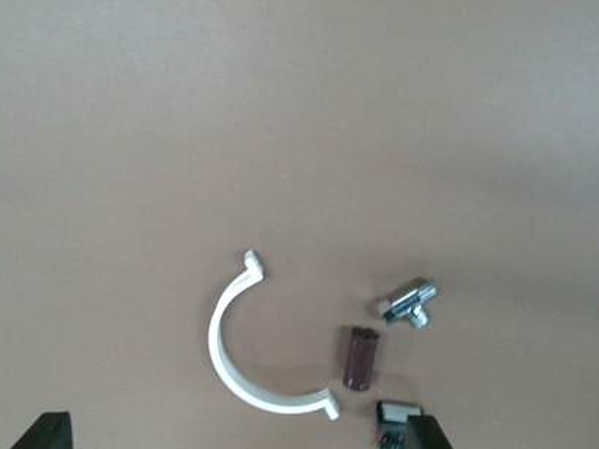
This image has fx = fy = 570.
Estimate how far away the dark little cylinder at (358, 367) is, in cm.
59.7
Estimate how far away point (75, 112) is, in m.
0.560
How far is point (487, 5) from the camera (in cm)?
51.0
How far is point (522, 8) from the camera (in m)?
0.508
